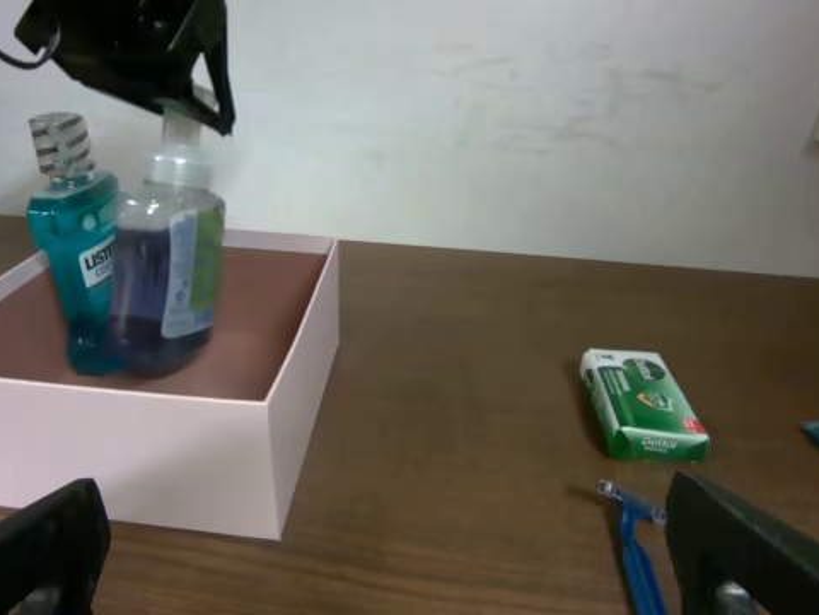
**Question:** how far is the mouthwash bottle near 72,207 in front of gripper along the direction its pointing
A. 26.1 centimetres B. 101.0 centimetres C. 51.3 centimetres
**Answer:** A

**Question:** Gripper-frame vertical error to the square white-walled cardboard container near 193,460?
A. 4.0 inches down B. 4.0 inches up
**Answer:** A

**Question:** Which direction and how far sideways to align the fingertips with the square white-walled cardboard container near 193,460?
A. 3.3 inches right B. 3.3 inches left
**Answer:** B

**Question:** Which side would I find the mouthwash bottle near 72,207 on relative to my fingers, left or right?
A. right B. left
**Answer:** B

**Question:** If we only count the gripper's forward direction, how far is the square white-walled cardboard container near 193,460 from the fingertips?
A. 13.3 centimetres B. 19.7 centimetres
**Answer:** A

